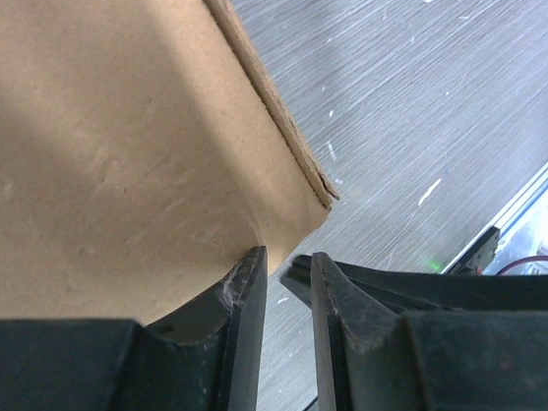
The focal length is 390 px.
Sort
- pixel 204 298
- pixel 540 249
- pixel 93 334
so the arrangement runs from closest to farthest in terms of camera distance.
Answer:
pixel 93 334 → pixel 204 298 → pixel 540 249

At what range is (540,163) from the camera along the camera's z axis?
20.20 inches

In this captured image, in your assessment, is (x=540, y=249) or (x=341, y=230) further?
(x=540, y=249)

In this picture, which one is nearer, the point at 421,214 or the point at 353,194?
the point at 353,194

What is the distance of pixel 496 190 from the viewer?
0.449 m

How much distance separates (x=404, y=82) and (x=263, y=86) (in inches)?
5.94

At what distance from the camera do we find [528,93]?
38.5cm

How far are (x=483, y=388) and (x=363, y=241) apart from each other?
28.4 cm

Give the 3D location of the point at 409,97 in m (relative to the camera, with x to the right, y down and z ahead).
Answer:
(0.094, -0.075, 0.262)

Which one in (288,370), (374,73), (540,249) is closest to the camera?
(374,73)

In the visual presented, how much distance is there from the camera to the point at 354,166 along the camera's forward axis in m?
0.259

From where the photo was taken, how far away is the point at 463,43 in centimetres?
27.3

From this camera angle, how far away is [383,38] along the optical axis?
0.221 m

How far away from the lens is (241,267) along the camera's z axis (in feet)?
0.410

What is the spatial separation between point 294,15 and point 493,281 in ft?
0.467

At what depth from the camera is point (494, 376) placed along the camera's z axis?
0.032 metres

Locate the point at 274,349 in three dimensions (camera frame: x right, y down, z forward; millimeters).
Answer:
(1, 114, 303)

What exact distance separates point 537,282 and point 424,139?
19.3 centimetres

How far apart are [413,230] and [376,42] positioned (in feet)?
0.646

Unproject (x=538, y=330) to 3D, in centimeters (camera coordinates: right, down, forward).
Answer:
(2.4, 1.1, 3.3)

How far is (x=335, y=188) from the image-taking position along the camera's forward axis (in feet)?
0.844

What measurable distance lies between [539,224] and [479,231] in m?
0.262

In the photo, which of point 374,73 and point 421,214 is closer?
point 374,73
